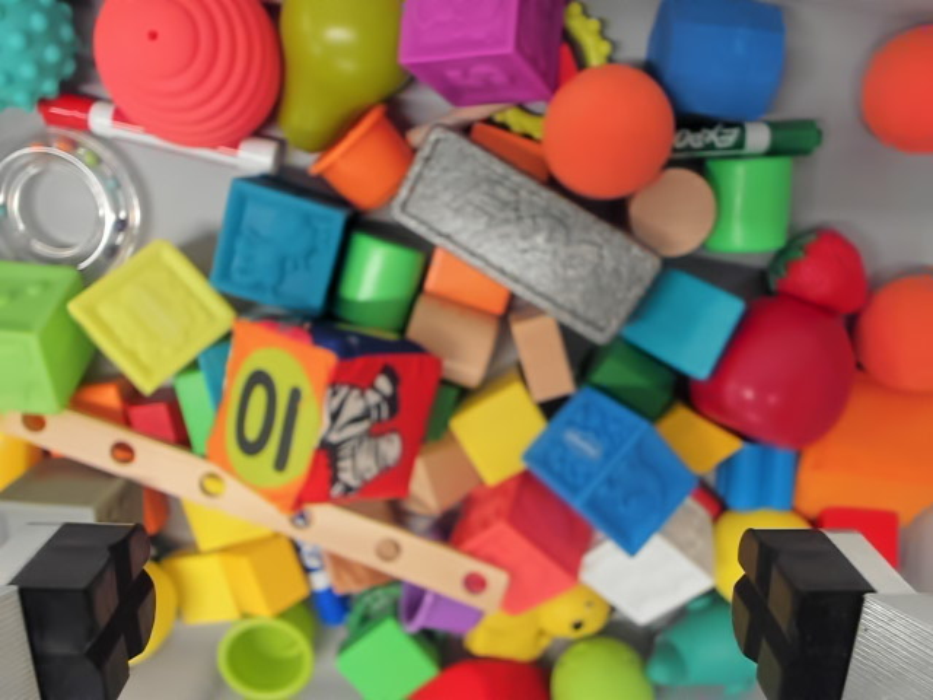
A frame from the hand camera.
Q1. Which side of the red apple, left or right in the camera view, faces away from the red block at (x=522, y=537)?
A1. right

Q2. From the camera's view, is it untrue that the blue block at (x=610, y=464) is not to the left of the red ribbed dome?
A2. no

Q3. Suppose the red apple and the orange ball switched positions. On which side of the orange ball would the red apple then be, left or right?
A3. left

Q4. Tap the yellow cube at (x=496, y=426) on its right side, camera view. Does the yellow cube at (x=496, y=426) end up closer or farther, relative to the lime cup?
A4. closer

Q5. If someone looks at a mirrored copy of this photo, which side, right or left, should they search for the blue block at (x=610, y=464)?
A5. left

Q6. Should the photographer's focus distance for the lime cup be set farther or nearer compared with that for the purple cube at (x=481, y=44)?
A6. farther

